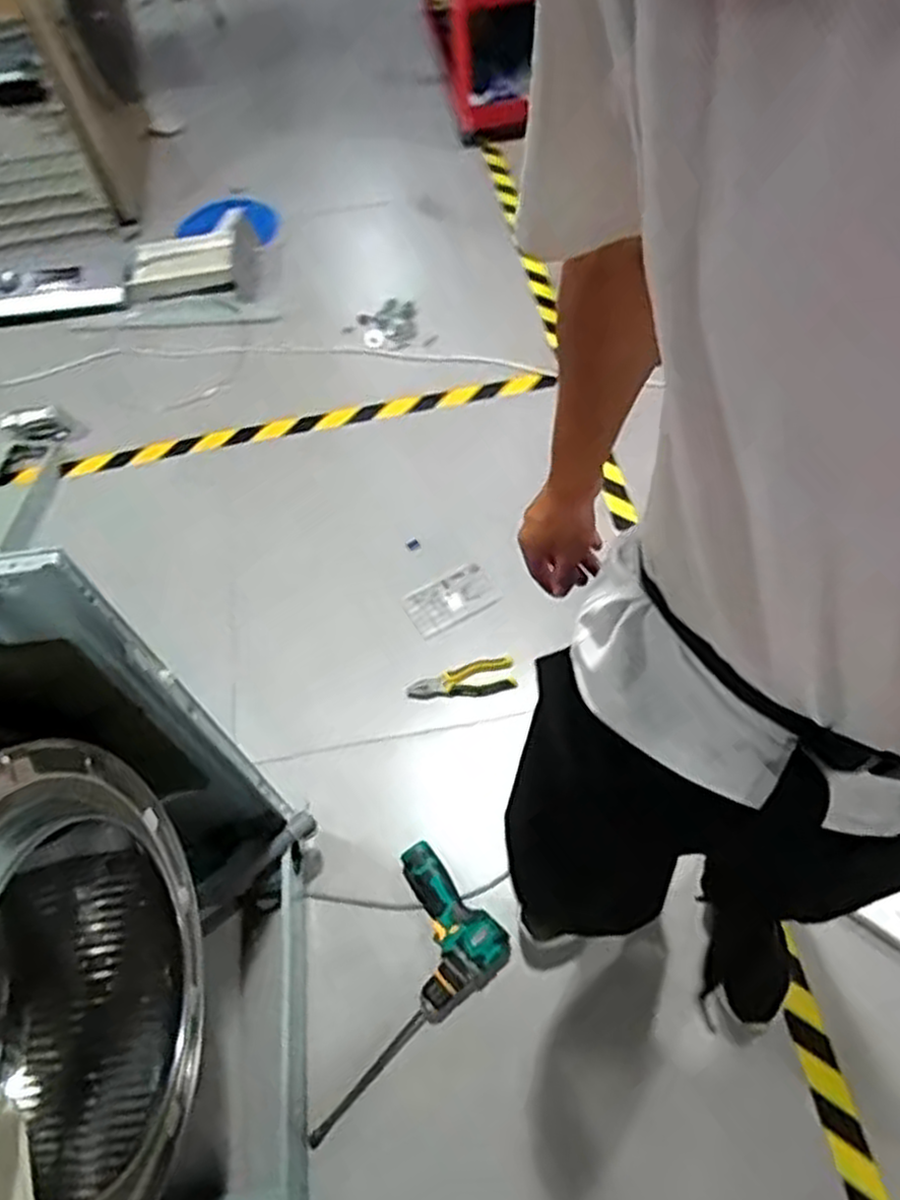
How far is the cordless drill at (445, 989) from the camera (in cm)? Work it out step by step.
Opposite edges: (415, 843), (314, 1150)
True span across the line of sight ≈ 47.1 cm
Span in pixels = √((415 - 314)² + (1150 - 843)²) = 323 px
Focal length ≈ 800 px
Depth = focal length × true span / span in pixels = 800 × 47.1 / 323 = 116.7 cm
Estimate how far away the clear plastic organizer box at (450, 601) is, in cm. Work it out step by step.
Opposite edges: (411, 621), (489, 579)
True span across the line of sight ≈ 16.9 cm
Span in pixels = √((489 - 411)² + (621 - 579)²) = 89 px
Depth = focal length × true span / span in pixels = 800 × 16.9 / 89 = 151.9 cm
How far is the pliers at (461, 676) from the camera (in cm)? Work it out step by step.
Opposite edges: (405, 692), (511, 673)
True span across the line of sight ≈ 19.3 cm
Span in pixels = √((511 - 405)² + (692 - 673)²) = 108 px
Depth = focal length × true span / span in pixels = 800 × 19.3 / 108 = 143.0 cm
